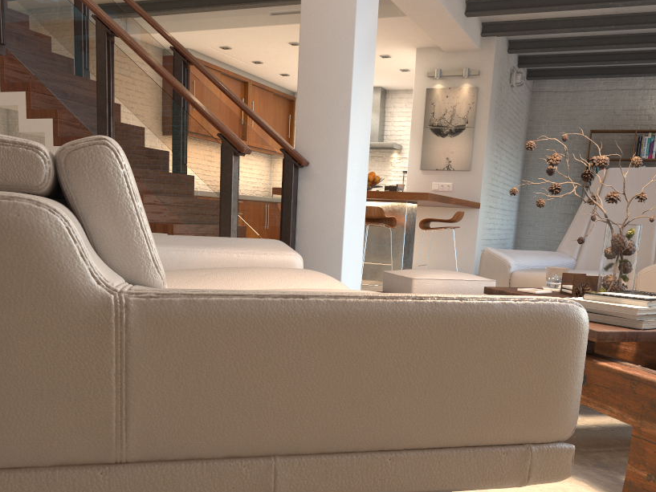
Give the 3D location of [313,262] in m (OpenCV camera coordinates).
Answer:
(-0.11, 0.14, 5.52)

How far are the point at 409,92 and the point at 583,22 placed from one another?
401 centimetres

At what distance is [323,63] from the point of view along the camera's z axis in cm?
546

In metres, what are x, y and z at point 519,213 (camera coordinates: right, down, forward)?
(3.25, -0.52, 12.25)

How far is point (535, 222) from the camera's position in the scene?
39.8ft

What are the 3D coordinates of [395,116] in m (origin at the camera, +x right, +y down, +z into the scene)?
(1.14, -2.15, 12.48)

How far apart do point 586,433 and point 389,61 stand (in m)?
8.74

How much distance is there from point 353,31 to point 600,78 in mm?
7693

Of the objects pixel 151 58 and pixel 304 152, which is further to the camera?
pixel 304 152

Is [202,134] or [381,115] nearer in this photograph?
[202,134]

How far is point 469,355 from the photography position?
3.64 feet

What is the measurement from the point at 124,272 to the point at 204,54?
978cm

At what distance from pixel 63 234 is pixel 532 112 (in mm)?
12026

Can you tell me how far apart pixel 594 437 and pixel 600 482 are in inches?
16.6

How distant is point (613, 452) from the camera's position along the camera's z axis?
2.01m

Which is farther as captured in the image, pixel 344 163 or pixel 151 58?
pixel 344 163

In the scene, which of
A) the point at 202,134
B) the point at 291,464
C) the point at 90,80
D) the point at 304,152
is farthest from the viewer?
the point at 304,152

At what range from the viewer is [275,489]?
103 cm

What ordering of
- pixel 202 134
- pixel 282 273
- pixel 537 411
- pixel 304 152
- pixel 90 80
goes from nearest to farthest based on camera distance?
pixel 537 411 < pixel 282 273 < pixel 202 134 < pixel 90 80 < pixel 304 152

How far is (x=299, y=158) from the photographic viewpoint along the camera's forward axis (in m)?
5.44

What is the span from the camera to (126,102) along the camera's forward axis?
501 cm

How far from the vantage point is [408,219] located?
294 inches

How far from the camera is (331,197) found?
5.45 metres
